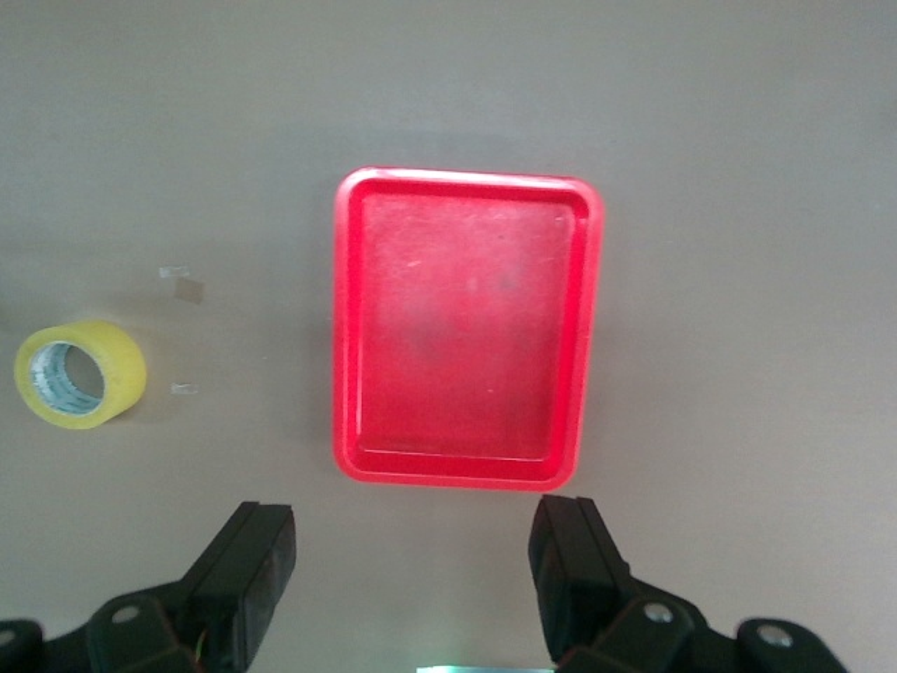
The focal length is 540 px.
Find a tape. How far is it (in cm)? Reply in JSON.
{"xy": [48, 391], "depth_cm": 57.3}
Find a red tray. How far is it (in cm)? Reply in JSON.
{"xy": [468, 269], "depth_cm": 57.3}
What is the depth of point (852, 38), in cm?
52.0
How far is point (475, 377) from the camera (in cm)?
59.8
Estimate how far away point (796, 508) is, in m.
0.63
